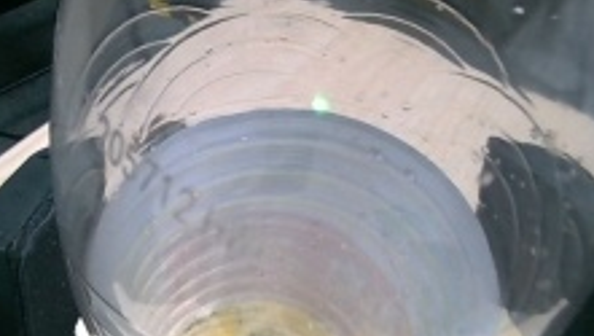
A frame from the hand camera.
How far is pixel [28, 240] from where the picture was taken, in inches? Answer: 2.7 in
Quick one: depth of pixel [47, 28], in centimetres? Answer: 146.9 cm
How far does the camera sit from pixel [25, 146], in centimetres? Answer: 45.4 cm
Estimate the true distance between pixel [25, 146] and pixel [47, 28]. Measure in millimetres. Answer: 1160 mm
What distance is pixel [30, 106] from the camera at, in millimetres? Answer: 1302 mm
